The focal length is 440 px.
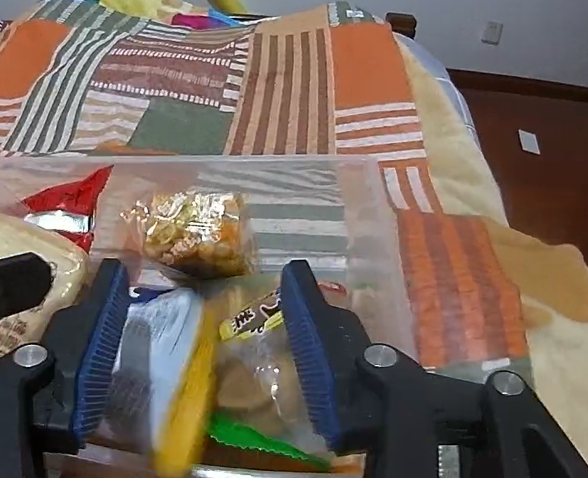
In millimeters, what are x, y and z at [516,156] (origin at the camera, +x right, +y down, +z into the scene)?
(780, -244, 1359)

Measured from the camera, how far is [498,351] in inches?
8.11

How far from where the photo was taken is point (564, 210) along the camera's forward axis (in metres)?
1.206

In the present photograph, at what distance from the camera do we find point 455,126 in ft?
1.568

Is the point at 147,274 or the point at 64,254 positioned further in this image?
the point at 147,274

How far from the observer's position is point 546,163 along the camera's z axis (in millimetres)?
1354

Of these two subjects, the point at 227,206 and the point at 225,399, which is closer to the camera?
the point at 225,399

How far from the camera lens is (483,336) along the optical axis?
0.213 meters

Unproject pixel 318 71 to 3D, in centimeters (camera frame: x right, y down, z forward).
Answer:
(3.9, -22.1, 55.7)

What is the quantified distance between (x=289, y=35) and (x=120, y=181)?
49.3 centimetres

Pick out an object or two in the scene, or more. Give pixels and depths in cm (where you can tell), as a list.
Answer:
- clear plastic bin [371,207]
- golden snack pack [192,232]: 18.6 cm

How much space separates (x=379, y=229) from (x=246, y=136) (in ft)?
1.100

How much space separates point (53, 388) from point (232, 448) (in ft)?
0.245

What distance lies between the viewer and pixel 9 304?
11.1 centimetres

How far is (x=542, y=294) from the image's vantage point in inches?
9.54

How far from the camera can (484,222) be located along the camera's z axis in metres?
0.294

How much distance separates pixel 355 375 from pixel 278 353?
66 mm

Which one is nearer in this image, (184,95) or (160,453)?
(160,453)
